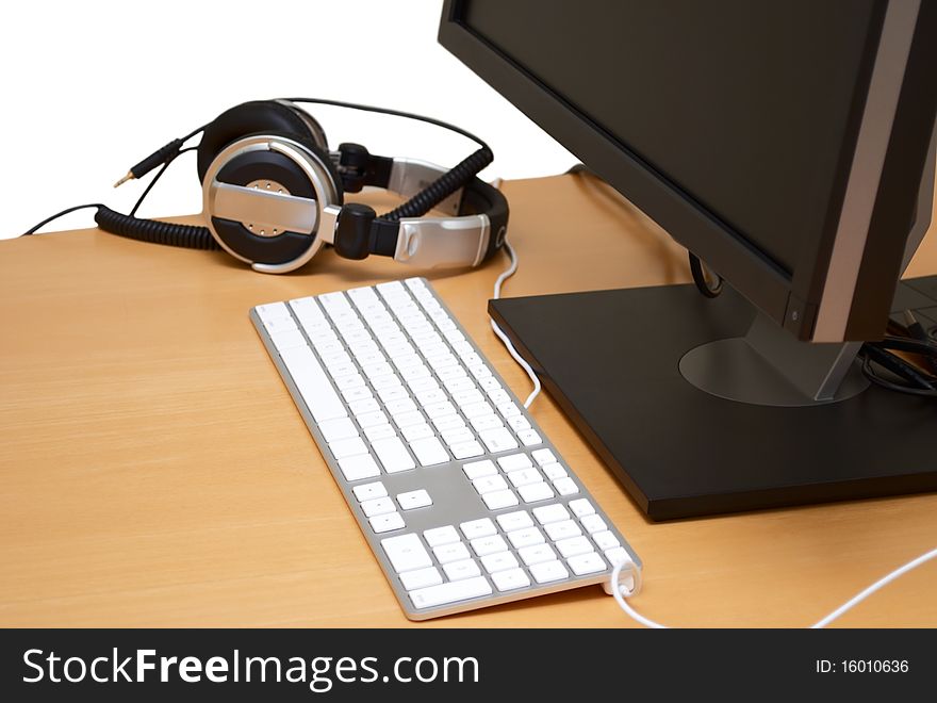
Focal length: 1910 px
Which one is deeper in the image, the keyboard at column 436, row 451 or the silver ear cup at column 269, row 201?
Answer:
silver ear cup
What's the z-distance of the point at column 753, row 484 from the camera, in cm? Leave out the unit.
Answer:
117.1
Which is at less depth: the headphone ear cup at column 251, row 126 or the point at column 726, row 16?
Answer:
point at column 726, row 16
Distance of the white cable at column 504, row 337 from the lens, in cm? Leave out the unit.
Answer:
134.7
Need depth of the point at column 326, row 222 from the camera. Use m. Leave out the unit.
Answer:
1.426
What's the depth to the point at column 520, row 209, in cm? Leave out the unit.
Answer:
159.7
